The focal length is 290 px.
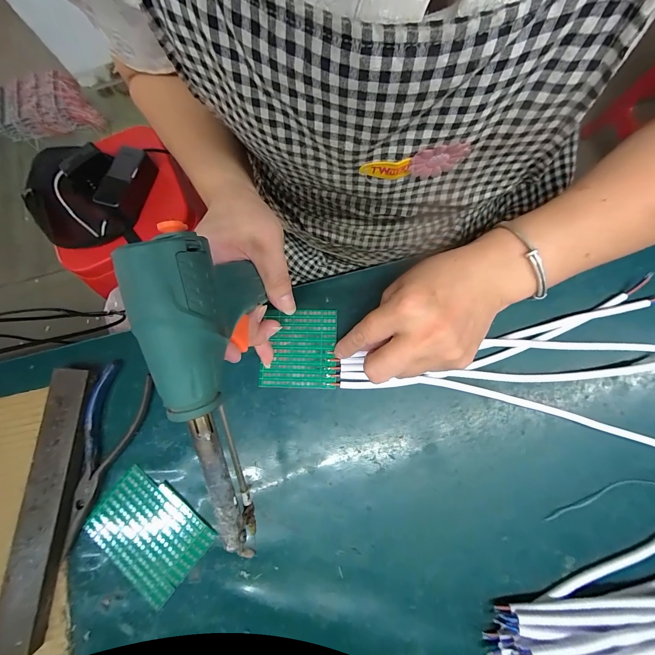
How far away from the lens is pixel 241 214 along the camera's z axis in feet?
0.669

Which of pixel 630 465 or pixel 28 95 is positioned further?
pixel 28 95

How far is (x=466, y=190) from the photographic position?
0.243 m

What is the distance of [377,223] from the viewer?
0.323 m

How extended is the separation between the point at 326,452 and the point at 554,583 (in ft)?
0.665

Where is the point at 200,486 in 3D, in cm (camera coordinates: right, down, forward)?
(-10.8, 13.5, 24.7)

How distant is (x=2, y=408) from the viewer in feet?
0.860

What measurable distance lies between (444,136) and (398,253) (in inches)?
6.58

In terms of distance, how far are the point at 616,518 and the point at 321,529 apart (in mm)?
237

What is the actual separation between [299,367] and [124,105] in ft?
5.028

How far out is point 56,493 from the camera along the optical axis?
0.234 meters

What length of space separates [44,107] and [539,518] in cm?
192.7

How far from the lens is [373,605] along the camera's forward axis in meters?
0.230

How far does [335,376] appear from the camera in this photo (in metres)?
0.255

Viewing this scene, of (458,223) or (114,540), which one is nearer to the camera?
(114,540)

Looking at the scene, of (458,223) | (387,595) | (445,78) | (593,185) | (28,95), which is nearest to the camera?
(445,78)

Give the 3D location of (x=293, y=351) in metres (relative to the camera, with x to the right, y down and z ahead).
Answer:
(-0.030, 0.022, 0.260)

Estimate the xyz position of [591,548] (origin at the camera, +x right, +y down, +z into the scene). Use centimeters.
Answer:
(20.9, 17.5, 23.0)

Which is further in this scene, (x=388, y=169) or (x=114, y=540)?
(x=114, y=540)

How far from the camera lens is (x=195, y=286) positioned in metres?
0.138

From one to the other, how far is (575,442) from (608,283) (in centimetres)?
14.7

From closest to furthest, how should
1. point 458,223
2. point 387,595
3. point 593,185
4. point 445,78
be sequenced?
point 445,78 → point 593,185 → point 387,595 → point 458,223

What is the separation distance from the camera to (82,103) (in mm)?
1205
